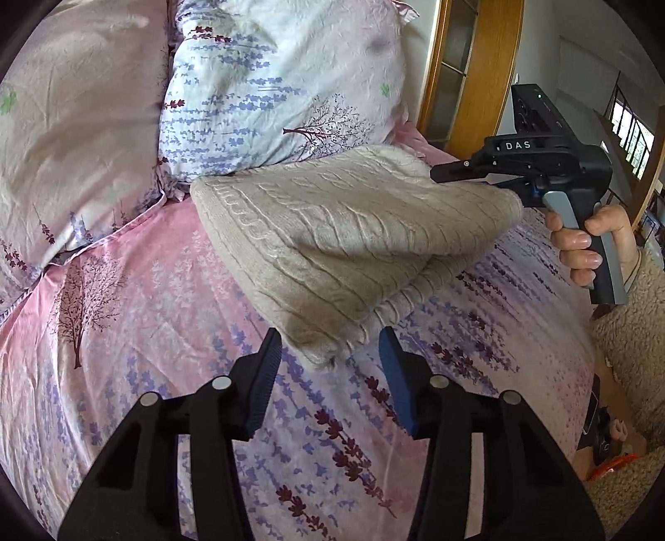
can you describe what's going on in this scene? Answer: a folded beige cable-knit item is lying on a bed with pink and purple patterned bedding, with matching pillows behind it. on the right, a hand is holding a black and grey gripper device up to the knit fabric, and two black gripper fingers show at the bottom of the view. a wood-framed door with glass panes is in the background.
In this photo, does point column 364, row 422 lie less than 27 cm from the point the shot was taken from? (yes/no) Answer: yes
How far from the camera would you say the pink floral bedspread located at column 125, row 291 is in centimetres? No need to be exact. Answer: Close to 16 cm.
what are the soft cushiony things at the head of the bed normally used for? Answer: they're normally used for resting your head on while you sleep.
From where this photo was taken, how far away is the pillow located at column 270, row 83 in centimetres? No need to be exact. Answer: 23 cm, roughly.
